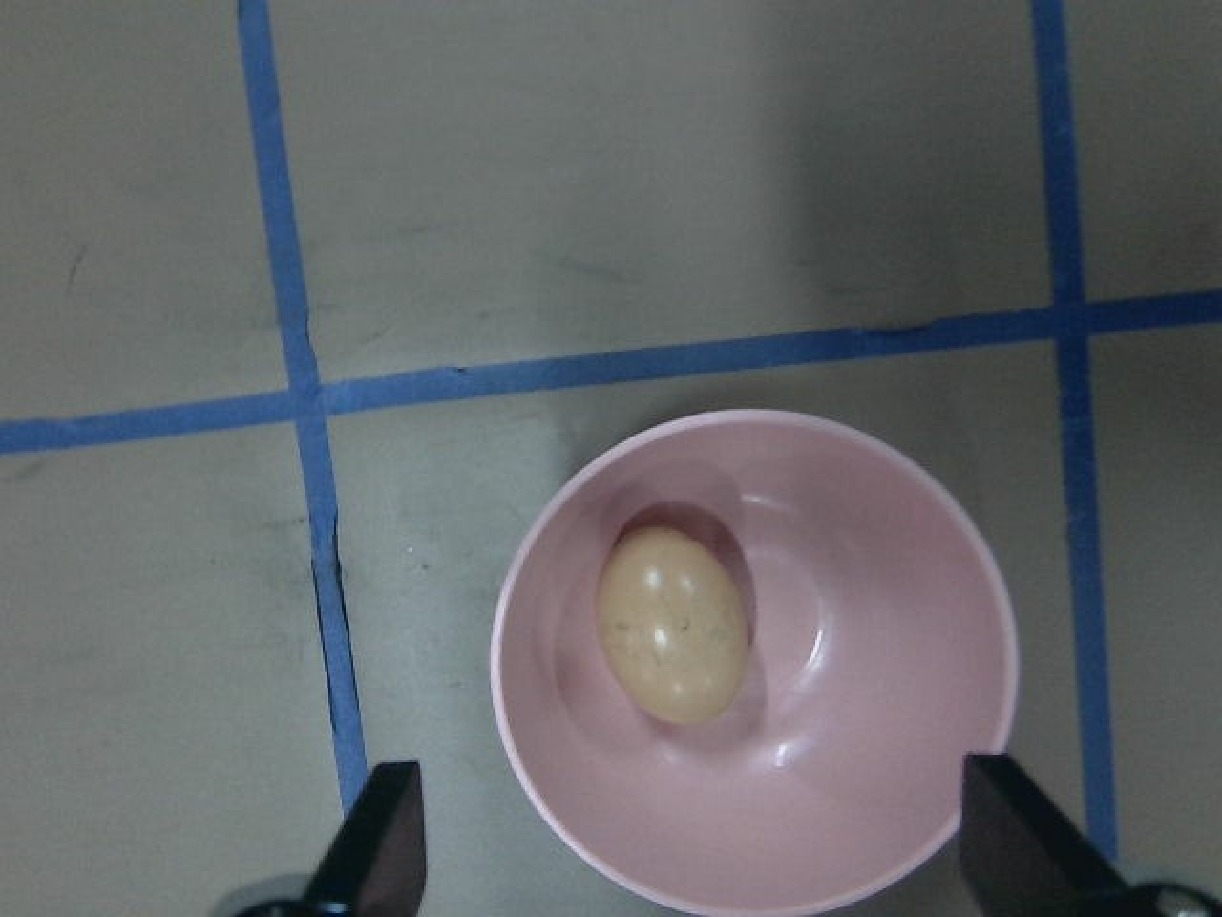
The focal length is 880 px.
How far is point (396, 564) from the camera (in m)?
0.285
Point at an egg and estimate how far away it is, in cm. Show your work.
Position in the image: (673, 619)
Opposite edges: (672, 530), (672, 721)
Size in pixels = 721 − 530 = 191 px
True size ≈ 5.4 cm
Depth = focal length × true size ÷ size in pixels = 880 × 5.4 ÷ 191 = 24.9 cm
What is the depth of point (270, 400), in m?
0.283
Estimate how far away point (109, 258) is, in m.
0.281
